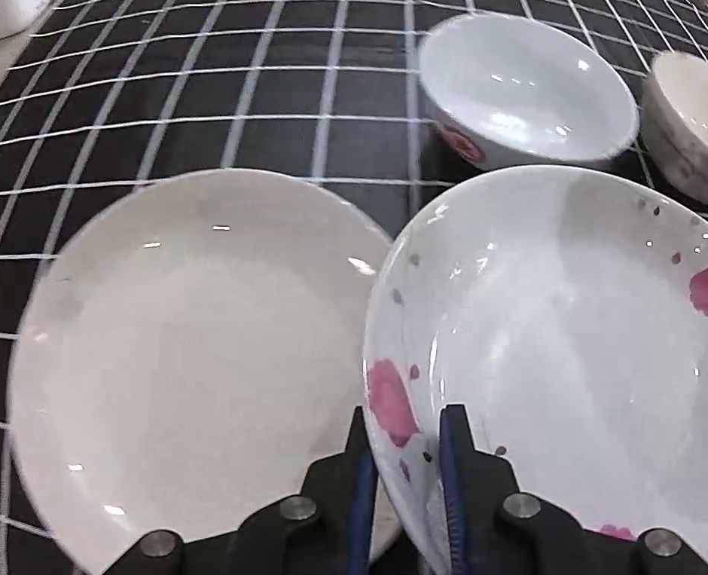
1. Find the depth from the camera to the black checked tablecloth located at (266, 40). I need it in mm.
About 287 millimeters from the camera.
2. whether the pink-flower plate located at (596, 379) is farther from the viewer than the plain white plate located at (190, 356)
Nope
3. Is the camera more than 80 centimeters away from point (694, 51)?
Nope
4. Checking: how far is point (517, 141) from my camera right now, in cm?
It's 23.3 centimeters away.
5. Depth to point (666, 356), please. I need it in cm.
Around 15.6 centimeters.
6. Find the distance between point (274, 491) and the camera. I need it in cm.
Somewhere near 16.2 centimeters.
